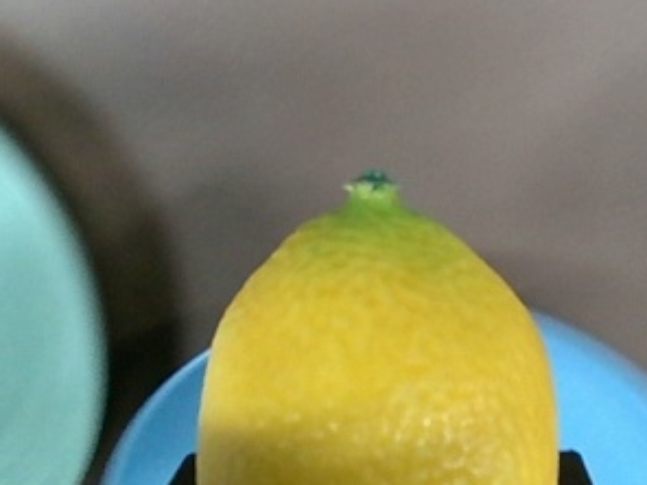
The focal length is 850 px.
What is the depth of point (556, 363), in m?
0.25
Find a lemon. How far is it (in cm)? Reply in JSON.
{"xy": [379, 418], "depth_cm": 11.4}
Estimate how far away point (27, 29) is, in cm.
24.5
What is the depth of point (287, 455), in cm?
11.4
